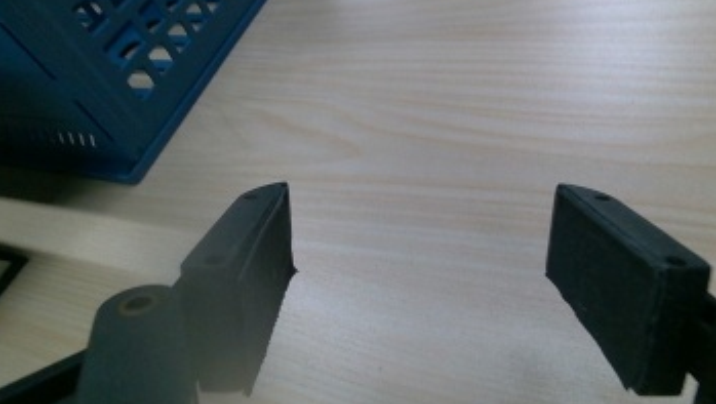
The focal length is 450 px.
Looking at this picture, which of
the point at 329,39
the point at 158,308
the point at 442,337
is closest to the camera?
the point at 158,308

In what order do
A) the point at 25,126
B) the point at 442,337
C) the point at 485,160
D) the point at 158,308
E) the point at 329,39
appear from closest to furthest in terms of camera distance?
the point at 158,308 < the point at 442,337 < the point at 485,160 < the point at 25,126 < the point at 329,39

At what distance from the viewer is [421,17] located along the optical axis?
0.247 meters

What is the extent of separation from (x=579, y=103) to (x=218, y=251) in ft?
0.571

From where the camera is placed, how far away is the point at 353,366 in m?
0.147

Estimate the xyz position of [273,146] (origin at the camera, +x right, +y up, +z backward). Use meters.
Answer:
(-0.039, 0.026, -0.212)

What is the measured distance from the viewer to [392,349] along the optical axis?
0.483 feet

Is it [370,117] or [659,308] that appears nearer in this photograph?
[659,308]

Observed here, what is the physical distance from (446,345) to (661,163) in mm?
110

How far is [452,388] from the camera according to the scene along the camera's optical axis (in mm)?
137

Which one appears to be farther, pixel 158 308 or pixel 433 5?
pixel 433 5

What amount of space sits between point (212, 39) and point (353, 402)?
8.06 inches

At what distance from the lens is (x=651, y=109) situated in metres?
0.180

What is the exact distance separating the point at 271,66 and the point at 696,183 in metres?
0.207

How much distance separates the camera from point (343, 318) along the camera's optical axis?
0.157m

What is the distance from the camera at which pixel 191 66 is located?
9.43 inches

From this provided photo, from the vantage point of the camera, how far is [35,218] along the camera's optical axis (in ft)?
0.708

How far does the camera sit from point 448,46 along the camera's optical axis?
0.748 feet

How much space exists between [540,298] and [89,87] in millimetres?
191

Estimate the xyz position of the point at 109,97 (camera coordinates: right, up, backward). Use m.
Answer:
(-0.106, 0.045, -0.194)

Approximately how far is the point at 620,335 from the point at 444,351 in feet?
0.246

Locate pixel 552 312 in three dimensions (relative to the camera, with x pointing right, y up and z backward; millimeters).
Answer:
(64, -36, -143)

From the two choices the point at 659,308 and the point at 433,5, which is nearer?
the point at 659,308
